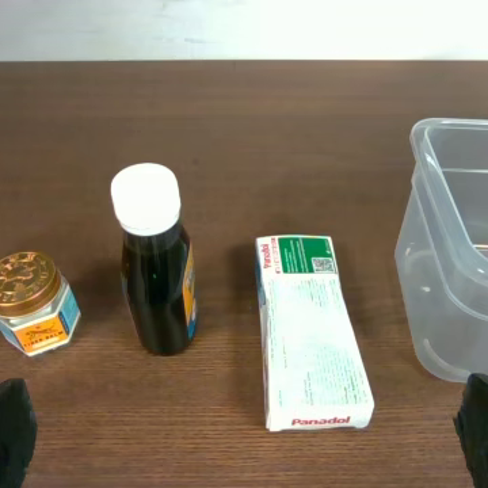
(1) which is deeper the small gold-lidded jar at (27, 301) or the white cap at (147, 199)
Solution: The small gold-lidded jar
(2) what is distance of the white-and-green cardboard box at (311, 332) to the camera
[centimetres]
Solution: 24.0 cm
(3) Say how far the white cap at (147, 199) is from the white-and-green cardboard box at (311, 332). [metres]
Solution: 0.113 m
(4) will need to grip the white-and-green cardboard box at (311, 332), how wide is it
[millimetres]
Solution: 51 mm
